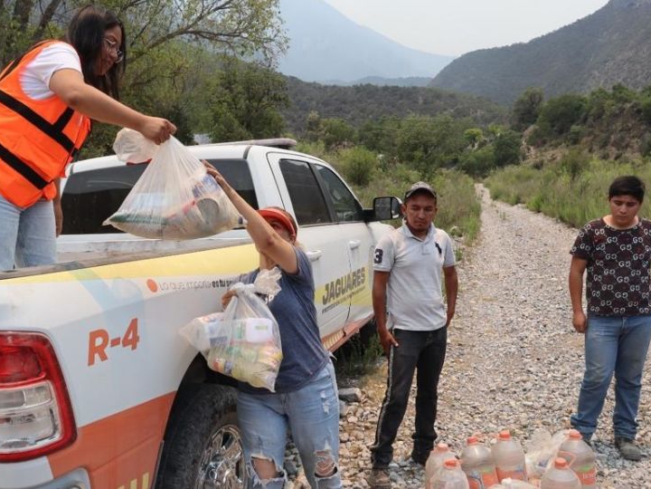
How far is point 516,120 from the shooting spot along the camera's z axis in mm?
78827

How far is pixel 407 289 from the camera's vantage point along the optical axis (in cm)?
353

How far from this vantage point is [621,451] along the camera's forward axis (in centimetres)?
397

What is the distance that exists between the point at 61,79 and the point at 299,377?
1.51 m

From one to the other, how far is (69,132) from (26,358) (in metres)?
1.10

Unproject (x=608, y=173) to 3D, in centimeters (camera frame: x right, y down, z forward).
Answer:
(1030, -259, 2206)

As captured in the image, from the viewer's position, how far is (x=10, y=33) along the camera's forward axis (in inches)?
444

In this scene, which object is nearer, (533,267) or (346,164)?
(533,267)

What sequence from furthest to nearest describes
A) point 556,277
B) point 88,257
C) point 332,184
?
point 556,277 → point 332,184 → point 88,257

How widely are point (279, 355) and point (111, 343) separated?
65 cm

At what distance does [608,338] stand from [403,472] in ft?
5.14

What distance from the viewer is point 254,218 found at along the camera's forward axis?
2.28 metres

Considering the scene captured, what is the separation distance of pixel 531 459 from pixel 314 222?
2029 mm

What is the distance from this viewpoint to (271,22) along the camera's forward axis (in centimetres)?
1850

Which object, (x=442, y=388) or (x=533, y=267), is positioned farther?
(x=533, y=267)

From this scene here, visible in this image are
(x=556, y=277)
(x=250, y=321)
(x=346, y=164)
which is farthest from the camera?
(x=346, y=164)

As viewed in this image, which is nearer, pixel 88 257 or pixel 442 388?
pixel 88 257

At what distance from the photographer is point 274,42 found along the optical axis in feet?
61.1

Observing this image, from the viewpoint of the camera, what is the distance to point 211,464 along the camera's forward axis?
98.9 inches

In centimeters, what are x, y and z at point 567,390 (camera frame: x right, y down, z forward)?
(206, 124, 512)

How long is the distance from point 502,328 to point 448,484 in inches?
193

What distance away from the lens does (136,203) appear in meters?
2.23

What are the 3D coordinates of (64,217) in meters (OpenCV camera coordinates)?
(-1.73, -0.18, 3.81)
